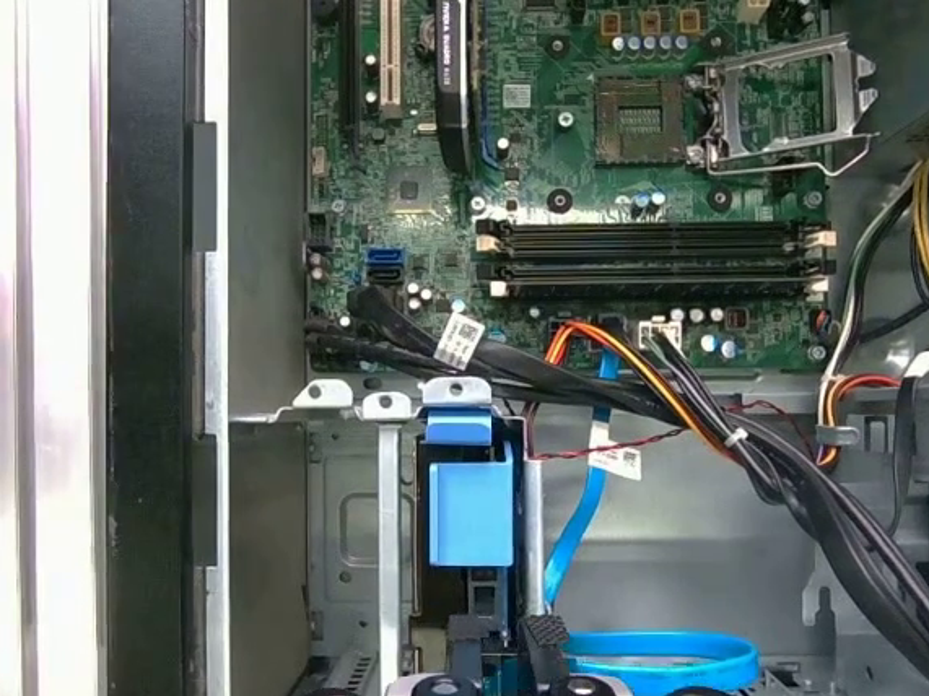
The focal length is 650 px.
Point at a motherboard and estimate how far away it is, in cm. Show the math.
Position in the image: (510, 178)
Edge pixels: (311, 185), (825, 185)
Apparent size = 825 − 311 = 514 px
Physical size ≈ 24.3 cm
Depth = focal length × physical size ÷ apparent size = 650 × 24.3 ÷ 514 = 30.7 cm
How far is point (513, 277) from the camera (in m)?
0.297
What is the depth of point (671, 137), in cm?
30.4
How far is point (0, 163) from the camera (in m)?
0.335
